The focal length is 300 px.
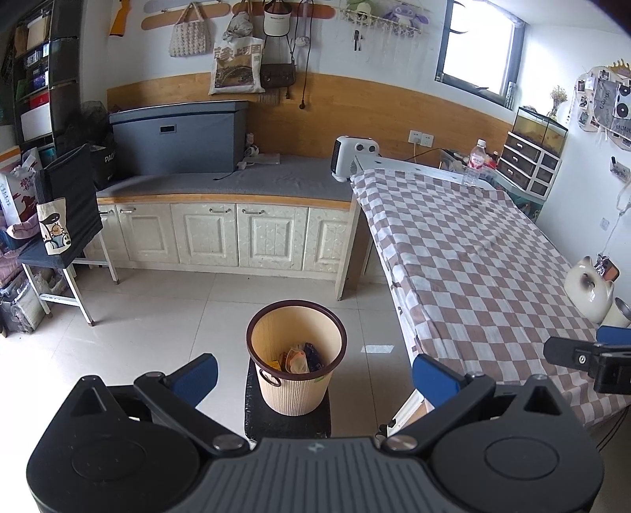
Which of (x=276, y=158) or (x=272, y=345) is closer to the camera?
(x=272, y=345)

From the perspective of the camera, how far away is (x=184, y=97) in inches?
55.00

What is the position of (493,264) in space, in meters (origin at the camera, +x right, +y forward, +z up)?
(0.433, 0.619, 0.058)

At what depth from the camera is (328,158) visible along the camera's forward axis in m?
1.715

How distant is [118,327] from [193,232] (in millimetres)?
629

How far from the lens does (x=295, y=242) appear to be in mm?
1480

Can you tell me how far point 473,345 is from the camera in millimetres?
417

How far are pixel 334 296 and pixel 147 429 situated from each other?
1.515 metres

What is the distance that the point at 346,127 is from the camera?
1.598m

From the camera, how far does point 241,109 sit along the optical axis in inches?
51.96

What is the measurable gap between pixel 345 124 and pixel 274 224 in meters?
0.802

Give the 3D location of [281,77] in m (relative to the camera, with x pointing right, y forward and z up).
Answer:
(-0.182, 1.317, 1.168)

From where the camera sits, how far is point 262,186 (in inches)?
51.21

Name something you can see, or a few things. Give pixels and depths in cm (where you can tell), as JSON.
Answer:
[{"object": "white heater", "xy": [351, 154]}, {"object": "folding chair", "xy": [71, 220], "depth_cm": 93.3}]

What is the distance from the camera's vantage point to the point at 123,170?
131.8 centimetres

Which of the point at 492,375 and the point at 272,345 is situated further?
the point at 272,345

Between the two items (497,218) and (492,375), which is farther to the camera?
(497,218)

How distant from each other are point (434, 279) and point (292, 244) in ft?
3.388
